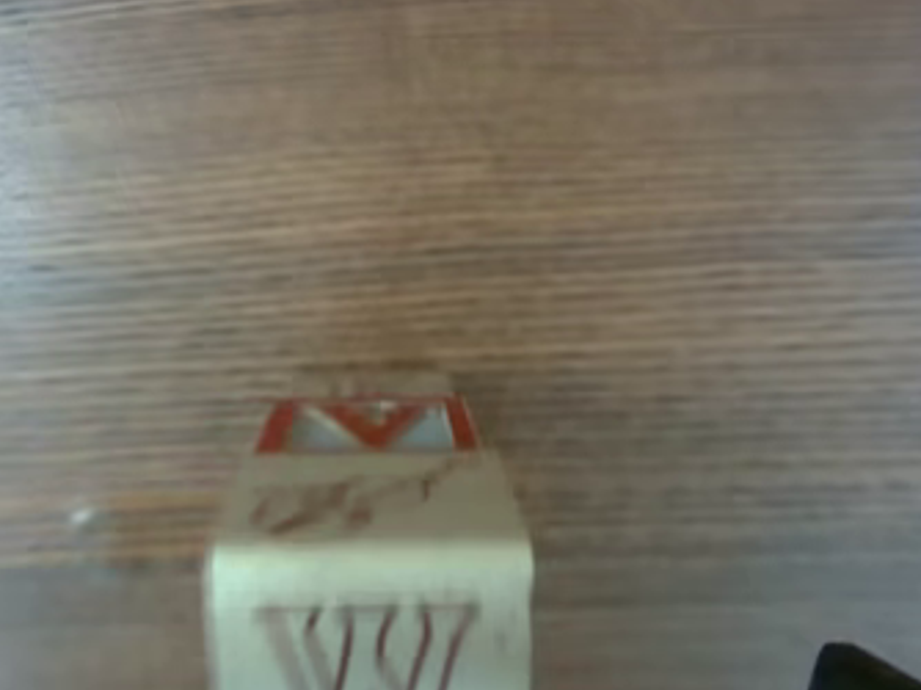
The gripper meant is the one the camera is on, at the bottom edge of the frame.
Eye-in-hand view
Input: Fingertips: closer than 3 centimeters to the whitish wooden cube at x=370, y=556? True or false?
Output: true
